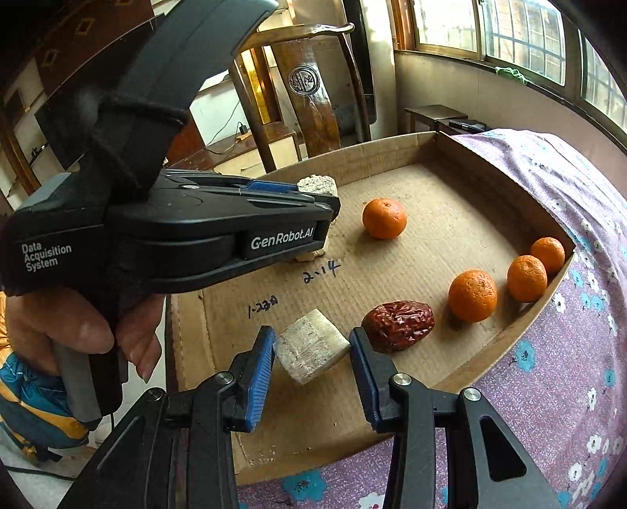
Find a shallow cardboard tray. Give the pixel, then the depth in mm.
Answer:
(451, 376), 114 mm

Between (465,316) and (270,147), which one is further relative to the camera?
(270,147)

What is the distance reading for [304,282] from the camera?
6.62 inches

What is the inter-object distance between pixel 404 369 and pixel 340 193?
168 mm

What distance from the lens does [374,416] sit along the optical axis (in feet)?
0.215

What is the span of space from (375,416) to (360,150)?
0.736 feet

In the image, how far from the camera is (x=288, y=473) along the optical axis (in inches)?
2.91

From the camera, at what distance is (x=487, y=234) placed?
169mm

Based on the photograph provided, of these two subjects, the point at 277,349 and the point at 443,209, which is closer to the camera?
the point at 277,349

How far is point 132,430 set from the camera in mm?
46

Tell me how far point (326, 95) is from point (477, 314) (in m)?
0.734

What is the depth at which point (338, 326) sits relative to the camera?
146mm

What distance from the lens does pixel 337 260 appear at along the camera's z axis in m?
0.175

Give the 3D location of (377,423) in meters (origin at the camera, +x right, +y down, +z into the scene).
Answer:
(0.021, 0.048, 0.063)

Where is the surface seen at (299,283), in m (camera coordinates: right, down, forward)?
(-0.008, 0.009, 0.168)

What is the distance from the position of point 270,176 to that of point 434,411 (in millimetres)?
206

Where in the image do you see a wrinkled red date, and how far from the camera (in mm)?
[398,325], 118 mm

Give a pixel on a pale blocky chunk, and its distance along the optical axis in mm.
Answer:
(312, 351), 104 mm

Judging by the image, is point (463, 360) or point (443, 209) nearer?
point (463, 360)

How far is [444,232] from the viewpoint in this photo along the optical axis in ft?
0.584
